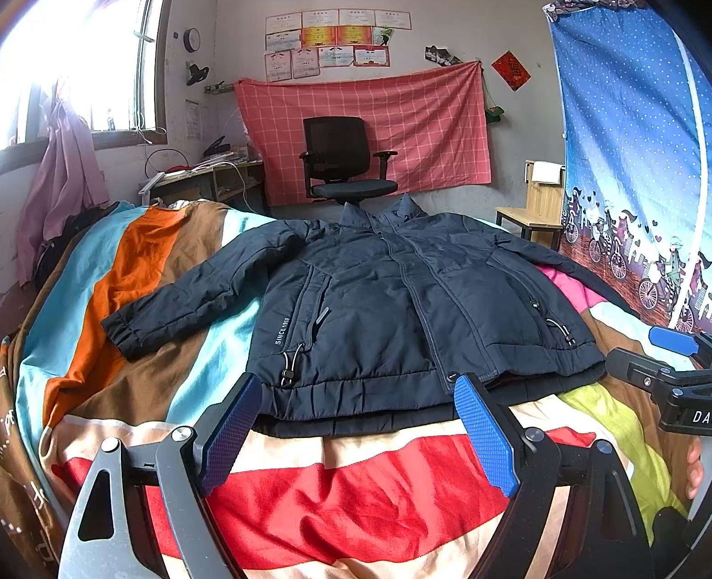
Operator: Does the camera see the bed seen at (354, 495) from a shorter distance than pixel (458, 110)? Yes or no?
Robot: yes
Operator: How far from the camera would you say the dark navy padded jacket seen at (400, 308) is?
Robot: approx. 32.6 centimeters
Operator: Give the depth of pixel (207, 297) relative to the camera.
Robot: approx. 41.8 centimeters
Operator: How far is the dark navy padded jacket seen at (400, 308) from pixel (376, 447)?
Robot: approx. 16.1 centimeters
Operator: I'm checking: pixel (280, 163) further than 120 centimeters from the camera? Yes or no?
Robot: yes
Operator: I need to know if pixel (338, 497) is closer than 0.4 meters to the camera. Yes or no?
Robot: yes
